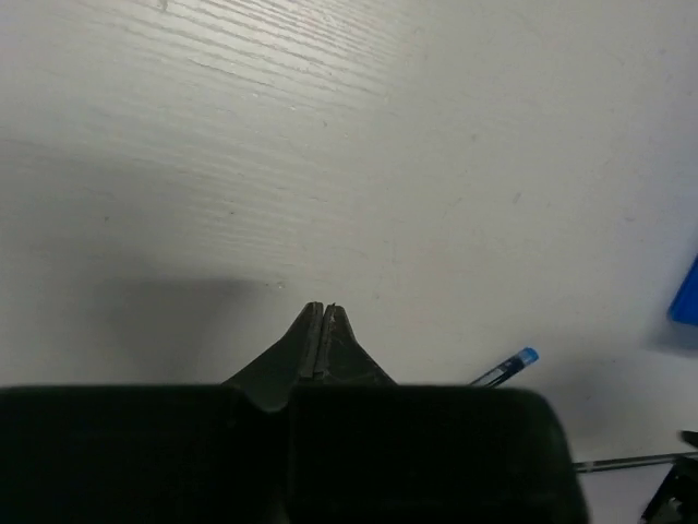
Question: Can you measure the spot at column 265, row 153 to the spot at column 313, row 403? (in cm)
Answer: approx. 16.5 cm

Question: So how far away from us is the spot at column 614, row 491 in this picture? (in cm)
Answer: approx. 40.6 cm

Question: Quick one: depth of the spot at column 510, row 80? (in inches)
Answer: approx. 8.5 in

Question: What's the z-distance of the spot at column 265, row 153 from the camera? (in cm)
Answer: approx. 18.8 cm

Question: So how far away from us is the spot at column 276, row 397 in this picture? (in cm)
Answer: approx. 7.1 cm

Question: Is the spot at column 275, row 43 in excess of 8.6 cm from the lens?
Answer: yes

